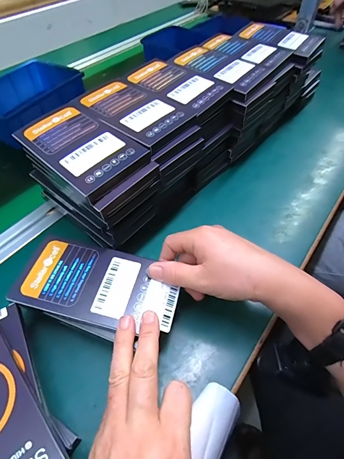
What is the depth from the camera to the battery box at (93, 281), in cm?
28.5
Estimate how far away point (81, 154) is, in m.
0.29
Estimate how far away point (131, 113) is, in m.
0.33
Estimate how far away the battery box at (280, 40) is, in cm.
46.9
